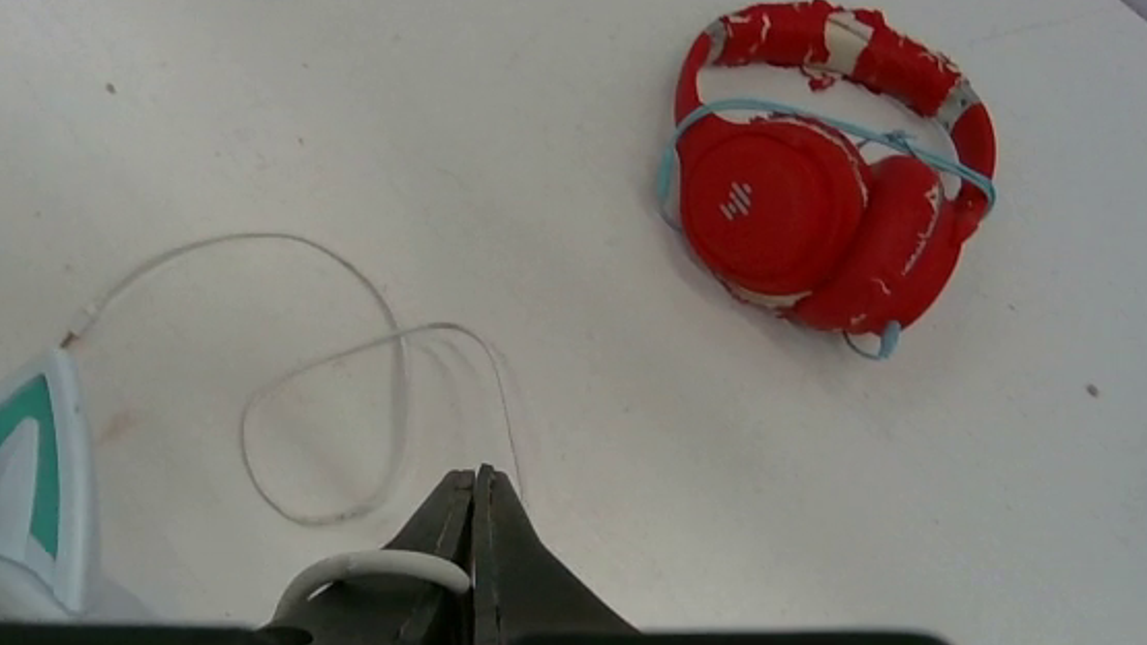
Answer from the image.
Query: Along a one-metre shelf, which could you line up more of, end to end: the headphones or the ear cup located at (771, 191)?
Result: The ear cup.
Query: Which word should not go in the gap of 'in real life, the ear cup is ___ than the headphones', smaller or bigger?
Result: Bigger.
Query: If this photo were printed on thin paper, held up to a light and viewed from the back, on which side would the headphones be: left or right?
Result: Left.
